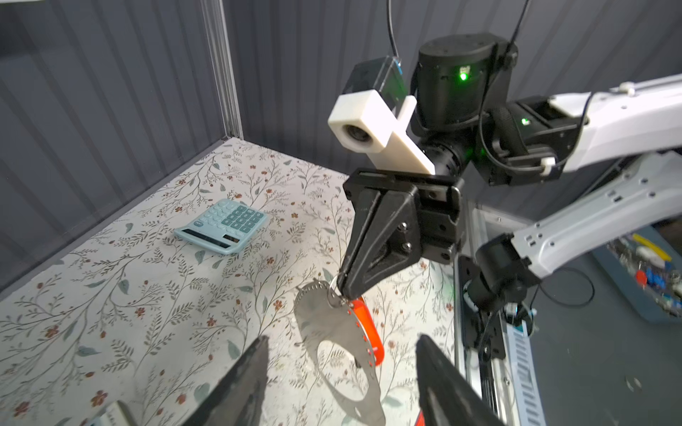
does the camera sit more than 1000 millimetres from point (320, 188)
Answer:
No.
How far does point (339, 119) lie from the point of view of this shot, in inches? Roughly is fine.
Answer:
Roughly 6 inches.
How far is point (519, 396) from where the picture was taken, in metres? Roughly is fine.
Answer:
Roughly 0.38 metres.
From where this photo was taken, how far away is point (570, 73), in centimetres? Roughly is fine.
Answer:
Roughly 47 centimetres.
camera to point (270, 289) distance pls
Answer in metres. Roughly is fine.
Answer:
Roughly 0.44 metres.
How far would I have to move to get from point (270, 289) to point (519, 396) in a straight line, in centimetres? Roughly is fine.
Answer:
Roughly 44 centimetres.
